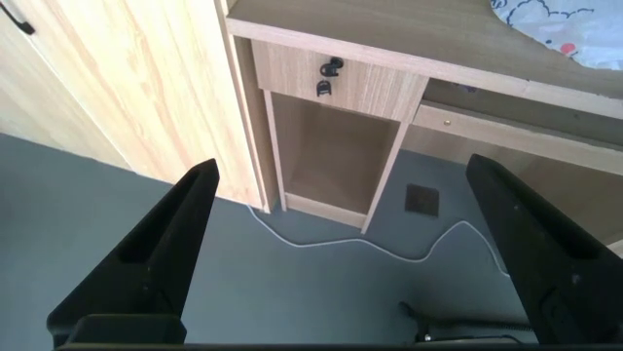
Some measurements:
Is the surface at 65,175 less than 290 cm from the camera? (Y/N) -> Y
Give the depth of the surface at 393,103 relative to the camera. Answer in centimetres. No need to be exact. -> Measured from the camera, the surface at 393,103 is 57 cm away.
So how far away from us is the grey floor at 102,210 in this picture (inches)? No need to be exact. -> The camera is separated from the grey floor at 102,210 by 45 in.
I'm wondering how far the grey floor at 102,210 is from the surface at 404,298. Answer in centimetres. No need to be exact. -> The segment joining the surface at 404,298 and the grey floor at 102,210 has a length of 108 cm.
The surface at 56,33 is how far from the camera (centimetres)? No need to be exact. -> The depth of the surface at 56,33 is 63 cm.
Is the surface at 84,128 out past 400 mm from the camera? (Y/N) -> Y
